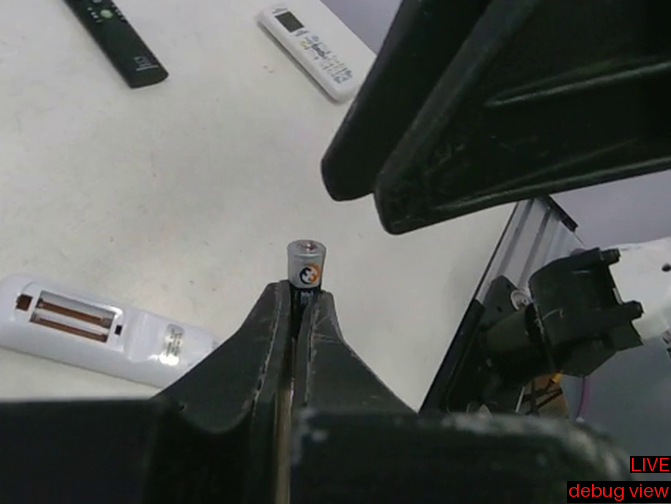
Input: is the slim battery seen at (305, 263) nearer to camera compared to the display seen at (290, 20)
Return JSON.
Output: {"answer": true}
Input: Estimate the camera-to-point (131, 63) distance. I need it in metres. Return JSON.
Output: {"answer_m": 0.463}
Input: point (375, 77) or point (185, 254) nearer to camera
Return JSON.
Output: {"answer": "point (375, 77)"}
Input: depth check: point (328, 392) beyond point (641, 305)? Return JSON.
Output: {"answer": false}
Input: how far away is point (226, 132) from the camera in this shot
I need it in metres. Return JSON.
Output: {"answer_m": 0.501}
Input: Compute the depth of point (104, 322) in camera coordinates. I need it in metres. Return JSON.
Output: {"answer_m": 0.341}
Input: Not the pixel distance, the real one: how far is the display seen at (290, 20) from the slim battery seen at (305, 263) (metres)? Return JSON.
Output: {"answer_m": 0.534}
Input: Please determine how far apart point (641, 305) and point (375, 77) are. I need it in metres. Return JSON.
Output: {"answer_m": 0.339}
